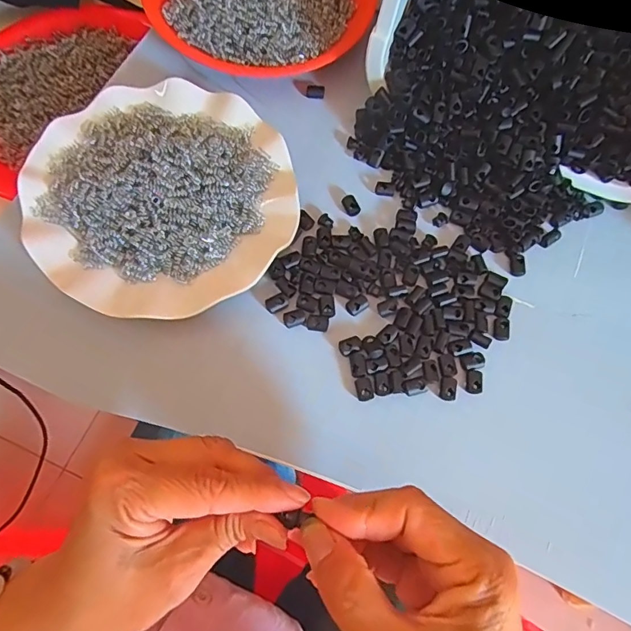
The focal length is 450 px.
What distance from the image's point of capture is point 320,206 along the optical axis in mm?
340

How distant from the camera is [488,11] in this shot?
0.311m

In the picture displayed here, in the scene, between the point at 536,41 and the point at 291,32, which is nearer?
the point at 536,41

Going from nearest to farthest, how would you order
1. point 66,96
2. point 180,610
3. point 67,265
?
point 67,265, point 180,610, point 66,96

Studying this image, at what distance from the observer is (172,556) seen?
198mm

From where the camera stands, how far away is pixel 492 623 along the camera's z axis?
177 mm

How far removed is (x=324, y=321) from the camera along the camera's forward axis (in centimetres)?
31.6

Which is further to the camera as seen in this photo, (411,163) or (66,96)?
(66,96)

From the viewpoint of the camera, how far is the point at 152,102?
0.335 meters

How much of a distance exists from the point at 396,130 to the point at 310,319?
0.517 feet

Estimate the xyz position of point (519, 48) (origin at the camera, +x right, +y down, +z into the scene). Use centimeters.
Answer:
(14.5, -19.1, 31.4)

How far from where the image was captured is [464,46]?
0.311m

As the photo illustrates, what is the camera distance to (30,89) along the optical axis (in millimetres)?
403

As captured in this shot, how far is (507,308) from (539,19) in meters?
0.199

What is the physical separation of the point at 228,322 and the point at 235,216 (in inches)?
2.97

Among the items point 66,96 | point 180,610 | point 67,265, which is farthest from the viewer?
point 66,96

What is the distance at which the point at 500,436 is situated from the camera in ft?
1.928

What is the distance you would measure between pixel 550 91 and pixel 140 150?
29.3 cm

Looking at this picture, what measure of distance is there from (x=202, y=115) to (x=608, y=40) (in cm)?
28.8

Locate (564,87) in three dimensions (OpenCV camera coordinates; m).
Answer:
(0.174, -0.160, 0.309)

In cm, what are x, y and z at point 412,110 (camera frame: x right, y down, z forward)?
(7.3, -15.4, 33.1)

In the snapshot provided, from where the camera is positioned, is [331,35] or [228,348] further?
[331,35]
